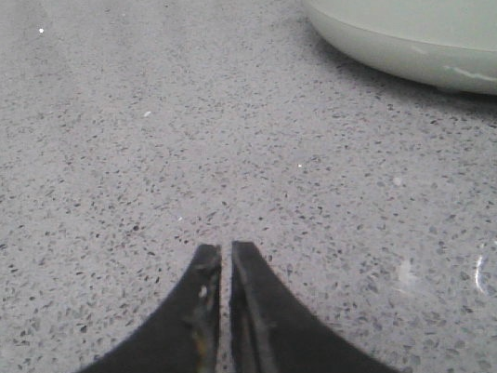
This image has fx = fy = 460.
up or down in the picture so the gripper points at the pot located at (417, 29)
up
Relative to my gripper, is the pot located at (417, 29) on the left or the right?
right
Measured only along the gripper's pointing direction, how far away from the fingertips is the pot located at (417, 29) (cm)? A rough figure will do. Say it as you would aloud.
thirteen centimetres
